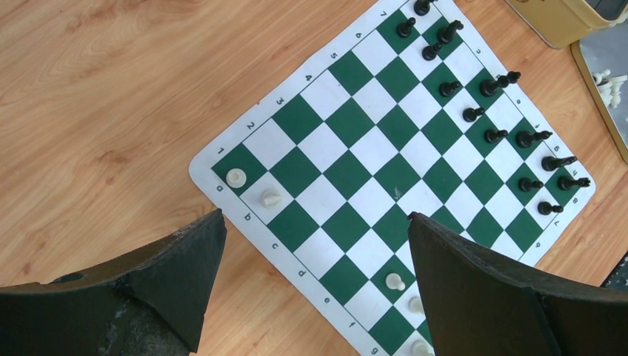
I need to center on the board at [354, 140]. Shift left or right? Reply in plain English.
Confirmed: right.

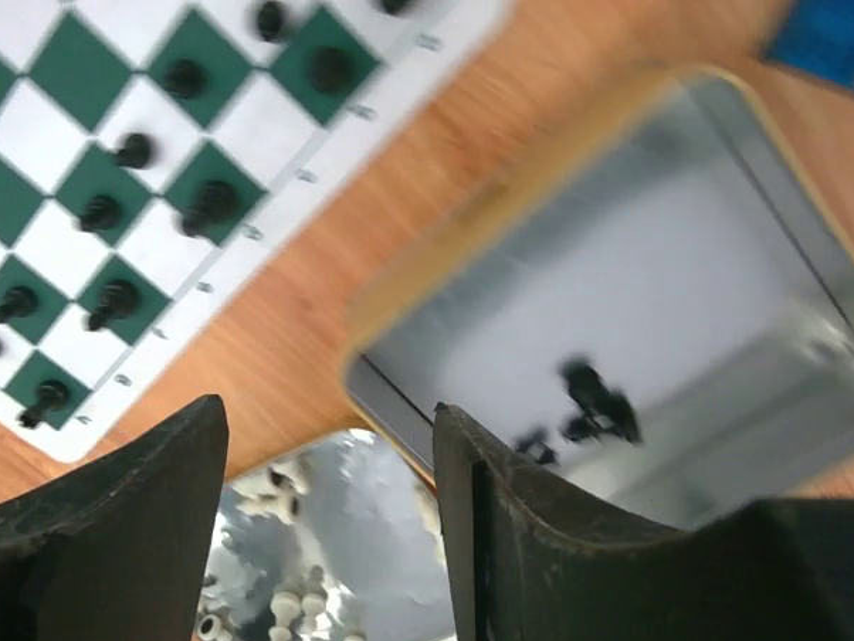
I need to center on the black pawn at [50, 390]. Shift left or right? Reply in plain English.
Confirmed: left.

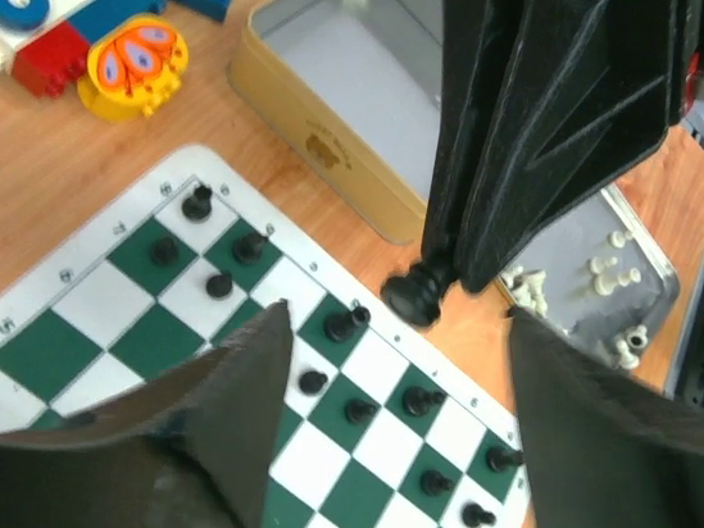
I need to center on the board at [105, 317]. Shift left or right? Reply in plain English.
Confirmed: left.

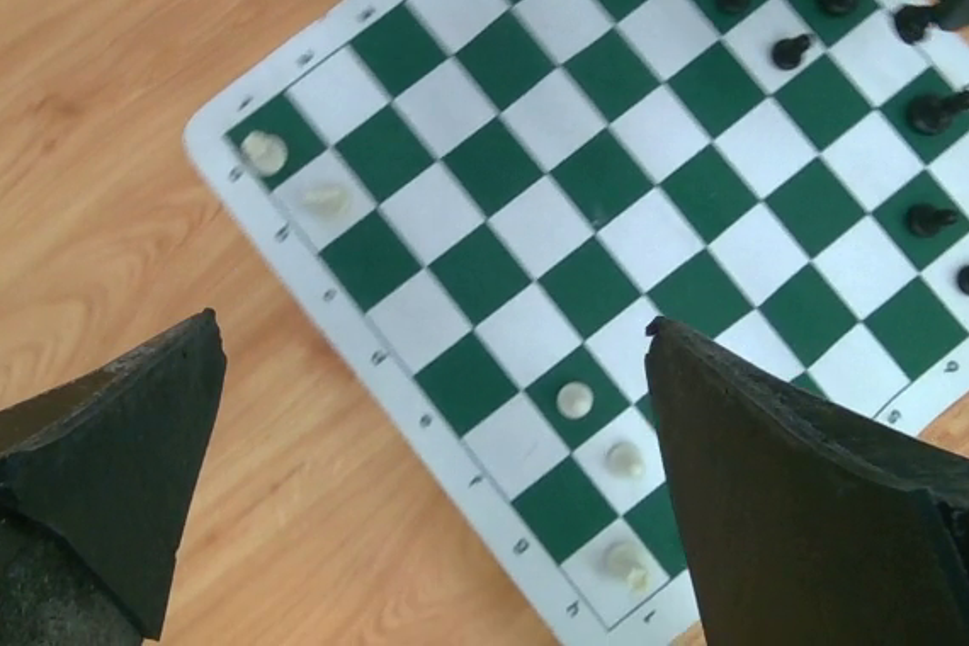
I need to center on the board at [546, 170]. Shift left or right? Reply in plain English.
Confirmed: right.

